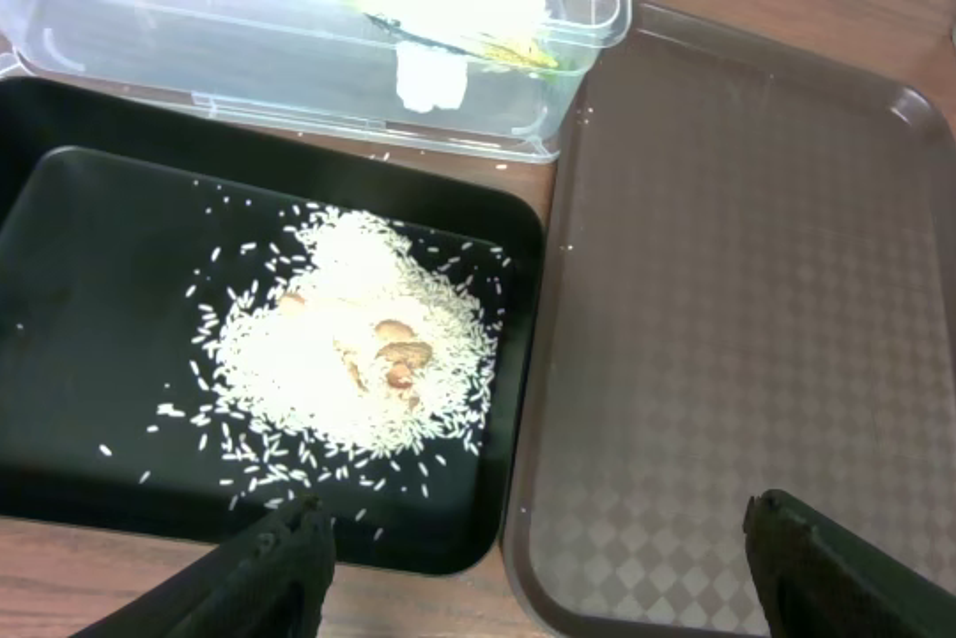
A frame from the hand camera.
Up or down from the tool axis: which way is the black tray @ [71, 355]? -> The gripper should go down.
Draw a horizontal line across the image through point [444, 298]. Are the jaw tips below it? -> Yes.
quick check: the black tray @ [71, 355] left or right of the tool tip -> Hmm, left.
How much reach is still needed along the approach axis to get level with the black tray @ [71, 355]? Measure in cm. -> It's 15.9 centimeters.
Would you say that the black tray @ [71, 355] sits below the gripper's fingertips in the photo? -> No.
